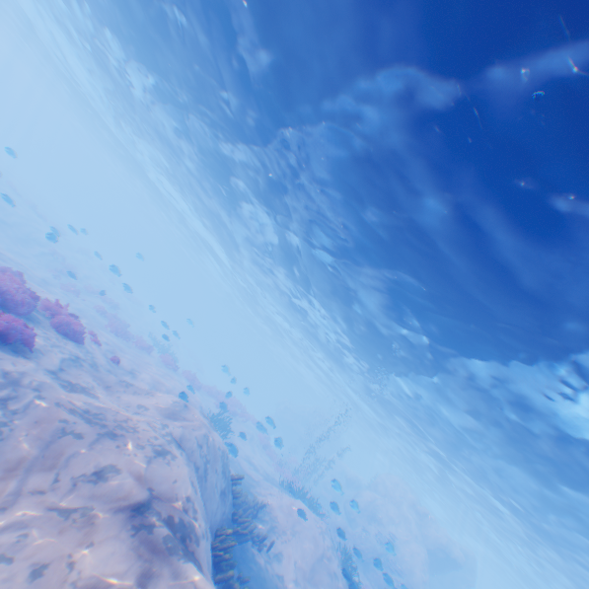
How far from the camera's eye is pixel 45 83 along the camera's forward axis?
55.8m

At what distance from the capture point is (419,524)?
95.6ft

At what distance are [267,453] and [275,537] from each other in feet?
53.3

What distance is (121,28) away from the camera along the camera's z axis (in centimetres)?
1779

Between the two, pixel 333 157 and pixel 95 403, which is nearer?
pixel 95 403

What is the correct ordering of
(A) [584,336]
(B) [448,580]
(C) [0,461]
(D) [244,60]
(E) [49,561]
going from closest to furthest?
(E) [49,561] < (C) [0,461] < (A) [584,336] < (D) [244,60] < (B) [448,580]

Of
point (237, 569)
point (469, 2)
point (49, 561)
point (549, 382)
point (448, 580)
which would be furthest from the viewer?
point (448, 580)

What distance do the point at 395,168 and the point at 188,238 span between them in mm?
47883

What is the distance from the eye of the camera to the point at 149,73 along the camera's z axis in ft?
62.7

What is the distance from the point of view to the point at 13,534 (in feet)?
13.4

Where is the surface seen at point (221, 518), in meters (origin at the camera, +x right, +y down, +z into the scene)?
(-2.28, 7.03, 9.76)

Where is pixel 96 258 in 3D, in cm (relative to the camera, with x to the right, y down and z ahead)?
(-3010, -534, 4865)

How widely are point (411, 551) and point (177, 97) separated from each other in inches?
1444

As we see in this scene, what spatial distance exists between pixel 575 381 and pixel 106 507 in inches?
509

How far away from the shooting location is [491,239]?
877cm

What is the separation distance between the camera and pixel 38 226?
31.6 m

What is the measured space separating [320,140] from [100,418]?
35.5 ft

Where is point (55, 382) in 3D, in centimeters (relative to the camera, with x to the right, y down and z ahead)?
(-587, 217, 781)

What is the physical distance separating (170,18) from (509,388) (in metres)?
20.9

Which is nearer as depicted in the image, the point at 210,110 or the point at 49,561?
the point at 49,561

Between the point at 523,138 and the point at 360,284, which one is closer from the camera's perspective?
the point at 523,138

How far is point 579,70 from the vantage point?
5317mm

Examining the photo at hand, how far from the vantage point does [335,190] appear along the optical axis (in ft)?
42.0
